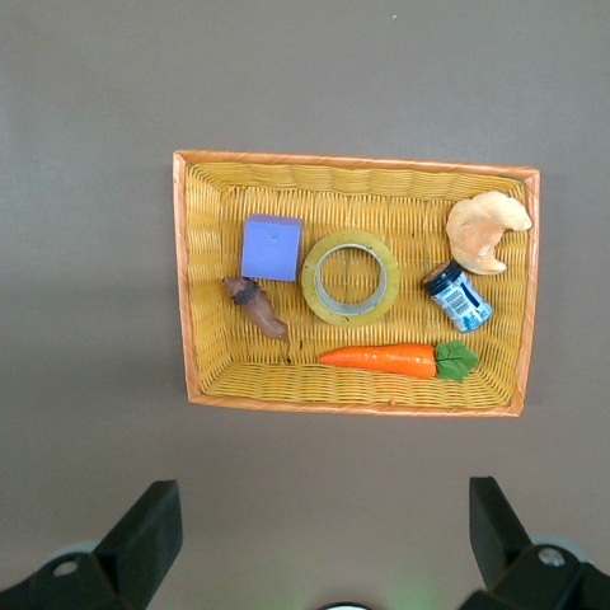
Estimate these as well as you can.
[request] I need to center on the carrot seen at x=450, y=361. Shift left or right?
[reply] right
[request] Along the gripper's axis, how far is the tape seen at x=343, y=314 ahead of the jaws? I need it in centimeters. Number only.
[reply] 40.4
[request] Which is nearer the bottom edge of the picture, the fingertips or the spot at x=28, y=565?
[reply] the spot at x=28, y=565
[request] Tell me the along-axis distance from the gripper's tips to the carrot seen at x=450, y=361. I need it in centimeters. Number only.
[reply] 40.9
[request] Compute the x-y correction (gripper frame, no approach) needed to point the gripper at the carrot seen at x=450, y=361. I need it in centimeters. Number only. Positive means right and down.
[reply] [12.2, 5.2]
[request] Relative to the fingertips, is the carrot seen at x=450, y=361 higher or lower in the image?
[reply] higher
